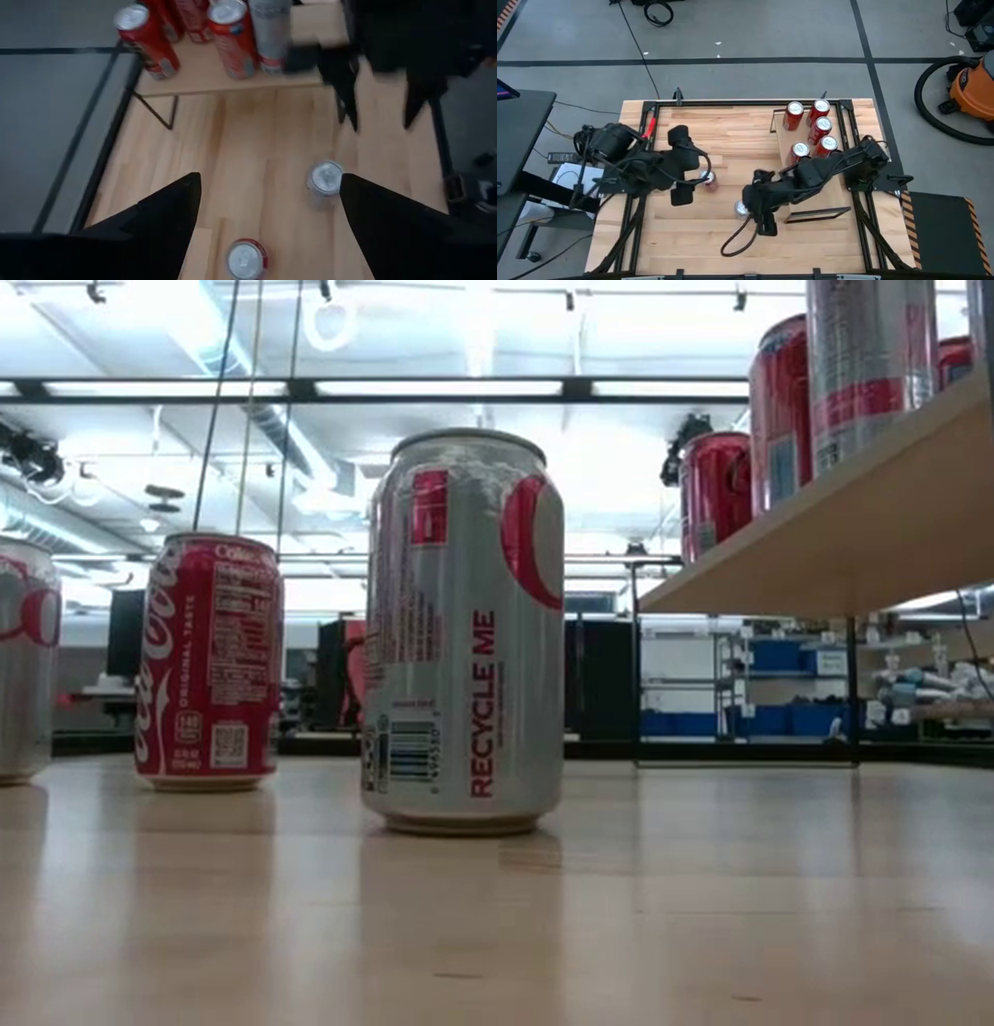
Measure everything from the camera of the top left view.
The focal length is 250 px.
Measured only along the gripper's pointing direction, how far away from the fingertips is the red can located at (x=247, y=259) in mm? Digits only.

180

Please give the horizontal and the vertical move that line up the jaws with the red can located at (x=247, y=259). Answer in mm.

left by 15, down by 220

